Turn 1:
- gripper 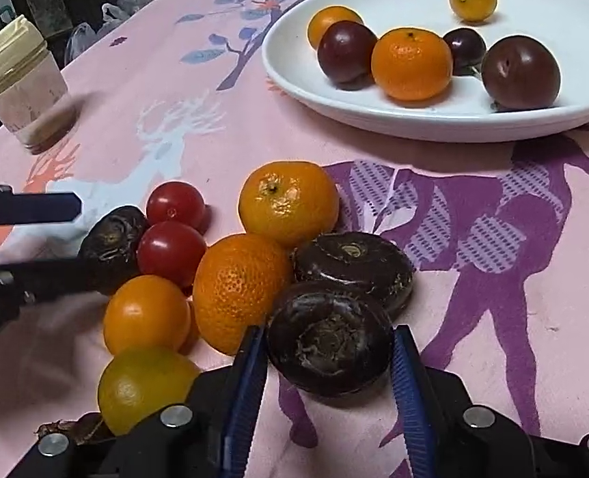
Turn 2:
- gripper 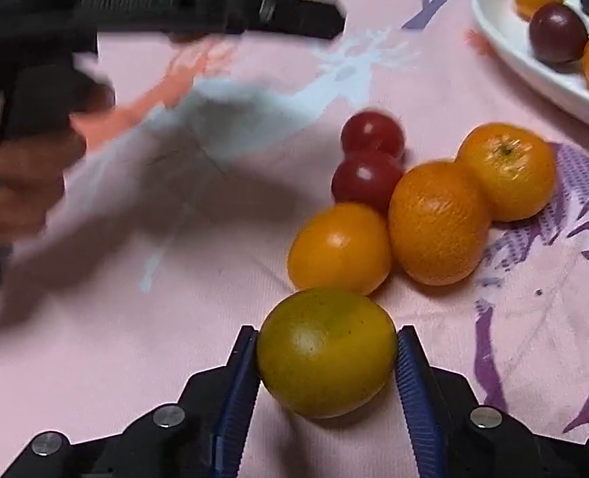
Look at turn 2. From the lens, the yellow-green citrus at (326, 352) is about 10.7cm away.
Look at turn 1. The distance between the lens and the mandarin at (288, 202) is 16.7cm.
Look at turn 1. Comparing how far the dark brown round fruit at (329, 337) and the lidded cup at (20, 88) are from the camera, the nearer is the dark brown round fruit.
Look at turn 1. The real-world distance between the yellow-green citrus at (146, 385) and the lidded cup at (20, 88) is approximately 32.6cm.
